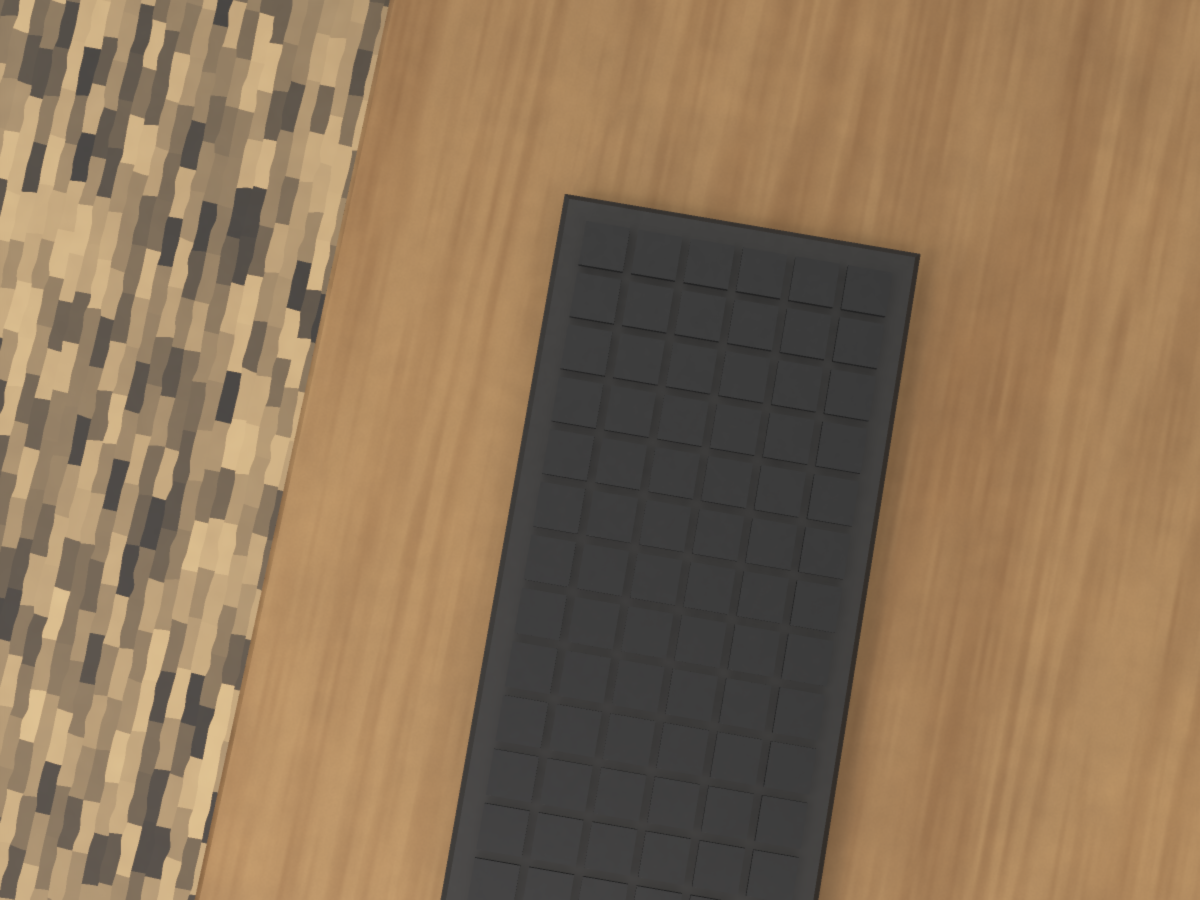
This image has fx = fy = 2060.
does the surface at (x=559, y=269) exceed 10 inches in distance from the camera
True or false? true
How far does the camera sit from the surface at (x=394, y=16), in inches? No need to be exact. 30
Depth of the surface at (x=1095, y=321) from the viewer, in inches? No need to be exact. 30
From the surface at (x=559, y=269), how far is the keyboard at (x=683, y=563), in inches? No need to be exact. 4
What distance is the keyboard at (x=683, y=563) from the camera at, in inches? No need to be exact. 29
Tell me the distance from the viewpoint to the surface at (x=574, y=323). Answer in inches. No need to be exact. 29
